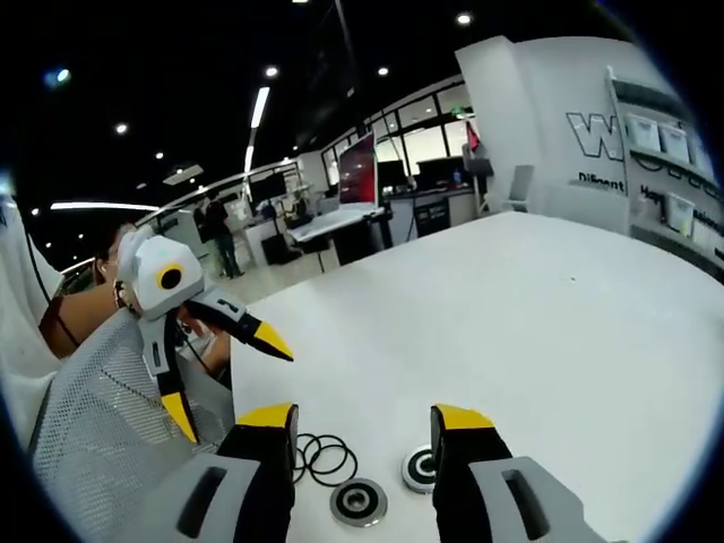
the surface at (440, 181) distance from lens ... 2.35 m
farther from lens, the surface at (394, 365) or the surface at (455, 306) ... the surface at (455, 306)
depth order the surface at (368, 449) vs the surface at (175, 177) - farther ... the surface at (175, 177)
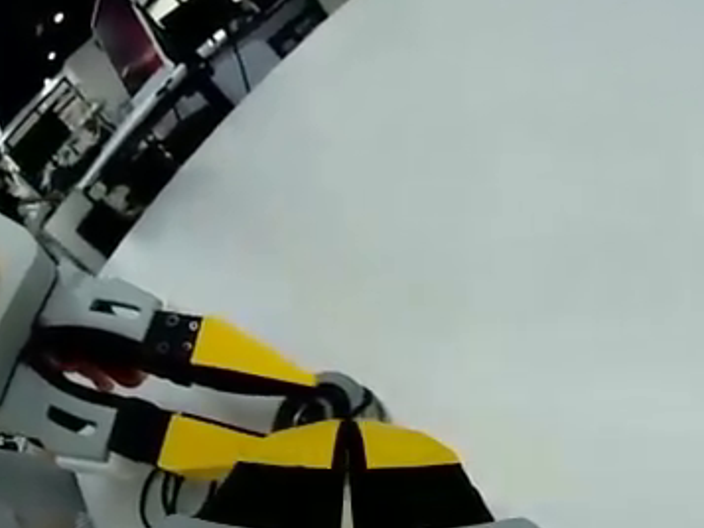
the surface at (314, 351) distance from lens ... 0.19 m
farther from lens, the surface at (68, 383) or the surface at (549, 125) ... the surface at (549, 125)
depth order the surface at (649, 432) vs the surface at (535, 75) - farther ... the surface at (535, 75)
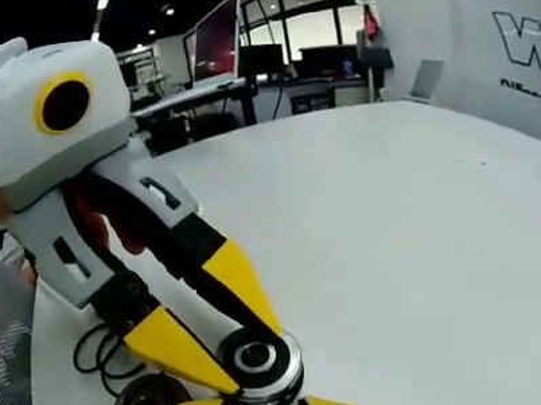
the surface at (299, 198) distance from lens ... 0.29 m
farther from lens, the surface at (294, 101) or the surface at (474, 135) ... the surface at (294, 101)
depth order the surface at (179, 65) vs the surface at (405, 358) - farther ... the surface at (179, 65)
